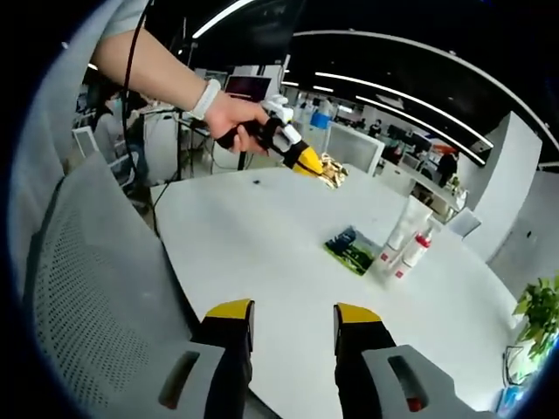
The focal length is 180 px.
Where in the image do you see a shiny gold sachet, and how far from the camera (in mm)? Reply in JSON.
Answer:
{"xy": [331, 170], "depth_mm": 311}

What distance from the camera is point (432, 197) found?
2985 mm

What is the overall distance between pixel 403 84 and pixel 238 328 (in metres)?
4.863

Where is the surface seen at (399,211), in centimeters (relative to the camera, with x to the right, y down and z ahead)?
(49.6, -3.1, 74.0)

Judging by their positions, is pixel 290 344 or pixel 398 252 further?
pixel 398 252

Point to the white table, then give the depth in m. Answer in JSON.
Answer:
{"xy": [262, 253], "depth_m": 0.352}

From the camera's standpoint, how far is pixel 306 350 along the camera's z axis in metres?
0.215

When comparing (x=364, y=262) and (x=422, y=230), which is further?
(x=364, y=262)

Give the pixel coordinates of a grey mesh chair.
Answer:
(83,289)

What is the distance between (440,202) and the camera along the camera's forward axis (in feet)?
9.843

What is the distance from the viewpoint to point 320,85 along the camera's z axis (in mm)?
4376

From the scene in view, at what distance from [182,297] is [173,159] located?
5.493 ft

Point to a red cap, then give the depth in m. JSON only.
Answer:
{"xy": [424, 238], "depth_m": 0.304}

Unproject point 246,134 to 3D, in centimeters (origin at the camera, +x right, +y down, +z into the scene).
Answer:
(-7.7, -14.6, 29.2)

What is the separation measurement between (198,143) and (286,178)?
2065mm

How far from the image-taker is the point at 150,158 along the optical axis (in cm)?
129.3

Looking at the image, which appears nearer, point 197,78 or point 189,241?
point 197,78

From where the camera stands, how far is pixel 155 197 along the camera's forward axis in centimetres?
39.3

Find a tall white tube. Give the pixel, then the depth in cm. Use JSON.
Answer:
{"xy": [404, 227], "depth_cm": 33.2}

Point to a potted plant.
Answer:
[540,314]

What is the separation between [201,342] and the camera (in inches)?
2.38

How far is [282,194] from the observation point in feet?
1.854

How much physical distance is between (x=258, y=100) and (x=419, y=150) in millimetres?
4840
